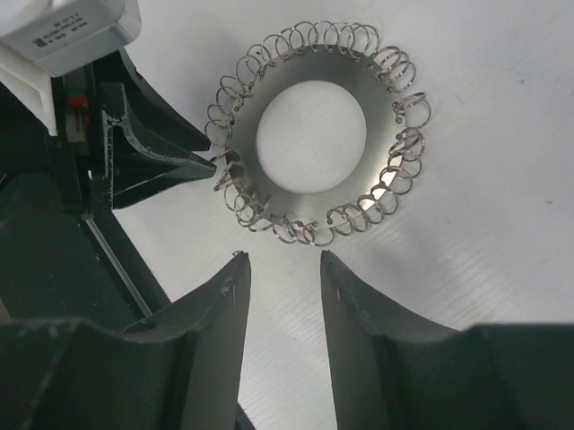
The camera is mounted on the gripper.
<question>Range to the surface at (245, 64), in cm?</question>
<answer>28.4 cm</answer>
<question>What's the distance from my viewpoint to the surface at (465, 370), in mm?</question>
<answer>36 mm</answer>
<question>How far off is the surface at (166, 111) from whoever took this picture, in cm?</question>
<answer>23.1 cm</answer>
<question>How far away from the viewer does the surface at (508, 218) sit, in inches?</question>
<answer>8.5 in</answer>
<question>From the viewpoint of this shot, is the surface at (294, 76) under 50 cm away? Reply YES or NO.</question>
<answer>YES</answer>
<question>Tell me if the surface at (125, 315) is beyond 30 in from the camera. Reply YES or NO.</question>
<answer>NO</answer>
